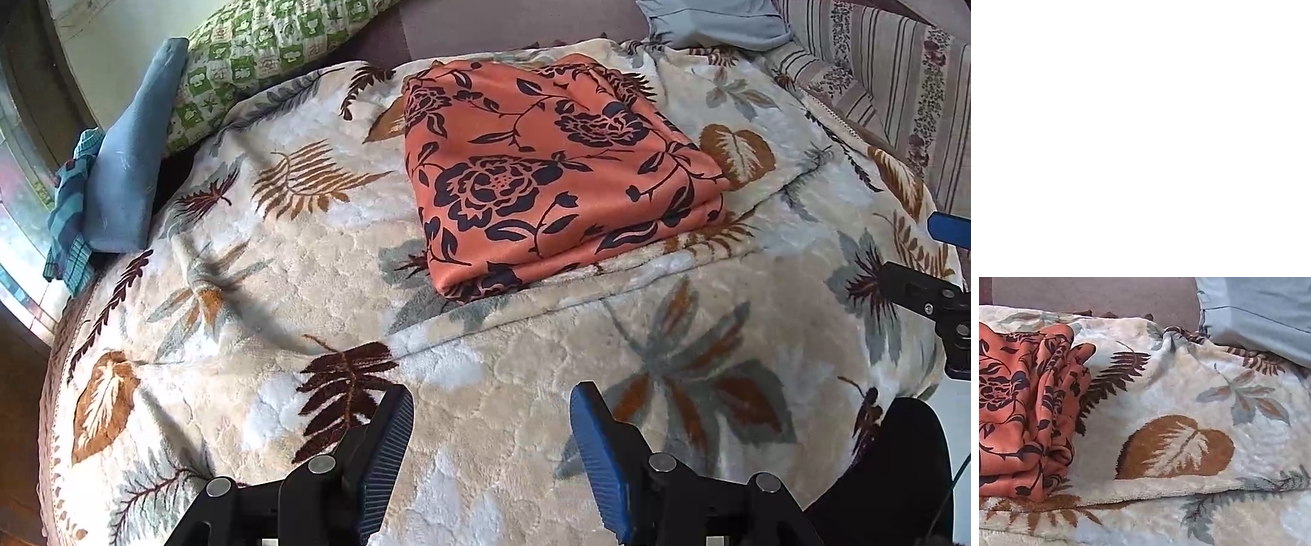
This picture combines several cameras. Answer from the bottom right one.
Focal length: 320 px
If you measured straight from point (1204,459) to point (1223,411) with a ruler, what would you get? 117 mm
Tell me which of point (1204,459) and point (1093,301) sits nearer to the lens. point (1204,459)
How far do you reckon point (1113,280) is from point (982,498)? 541 mm
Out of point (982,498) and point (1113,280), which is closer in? point (982,498)
